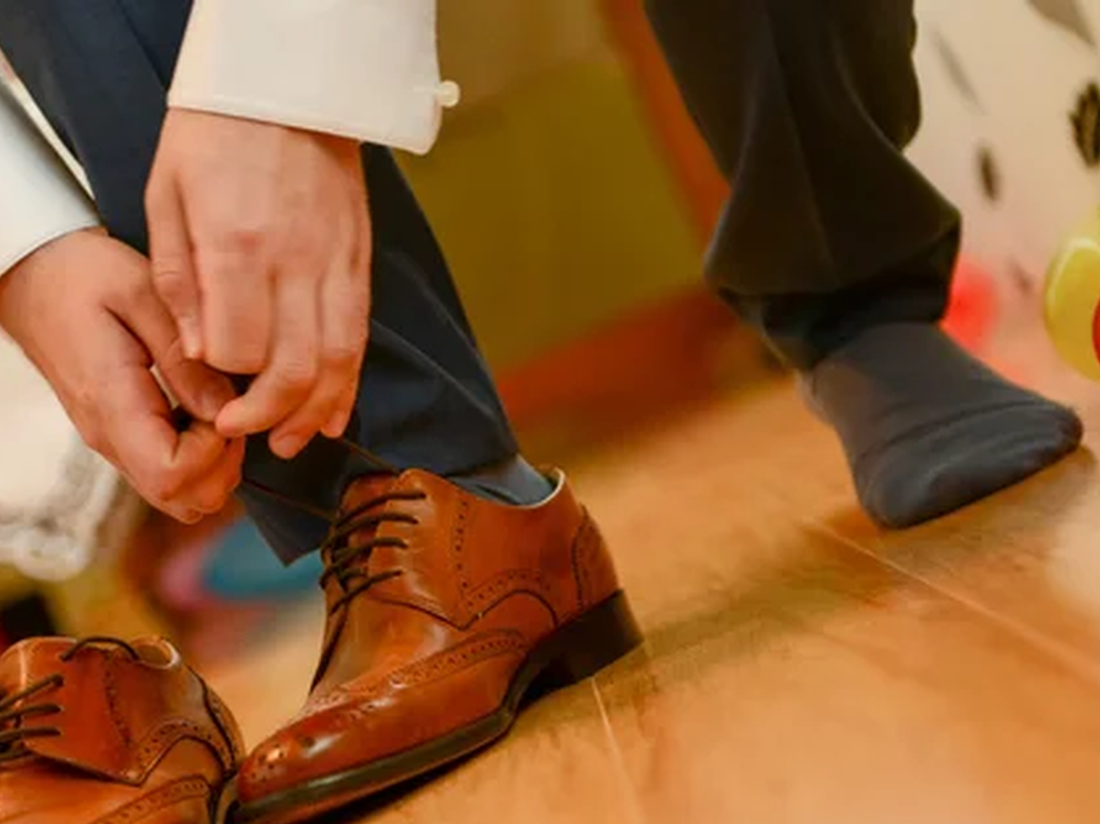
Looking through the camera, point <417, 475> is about 123.8 centimetres away.
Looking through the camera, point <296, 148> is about 109.5 centimetres away.
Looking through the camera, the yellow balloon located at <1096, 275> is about 163.4 centimetres away.
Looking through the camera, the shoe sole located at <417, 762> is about 118.6 centimetres away.
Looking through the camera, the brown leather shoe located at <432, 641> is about 121.1 centimetres away.
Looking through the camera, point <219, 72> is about 108.5 centimetres away.
